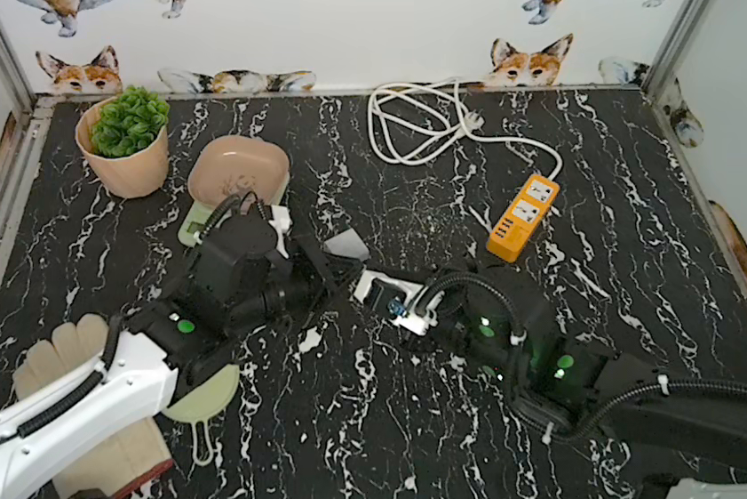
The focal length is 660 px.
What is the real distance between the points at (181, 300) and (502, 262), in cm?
54.8
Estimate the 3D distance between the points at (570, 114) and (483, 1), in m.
0.269
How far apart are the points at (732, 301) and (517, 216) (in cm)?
32.4
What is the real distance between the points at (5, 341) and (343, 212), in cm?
53.1
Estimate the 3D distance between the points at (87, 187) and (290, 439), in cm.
53.7
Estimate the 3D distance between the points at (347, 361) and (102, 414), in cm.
46.3
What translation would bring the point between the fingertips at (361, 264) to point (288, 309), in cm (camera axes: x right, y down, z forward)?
-8.3, 3.0, -9.4
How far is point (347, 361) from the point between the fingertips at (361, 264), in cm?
20.6
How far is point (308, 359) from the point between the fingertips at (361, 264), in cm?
21.7
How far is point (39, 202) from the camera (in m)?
1.106
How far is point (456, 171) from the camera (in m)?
1.129
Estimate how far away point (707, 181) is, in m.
1.171
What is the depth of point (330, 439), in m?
0.848
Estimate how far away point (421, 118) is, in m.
1.205
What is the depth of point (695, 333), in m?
0.934
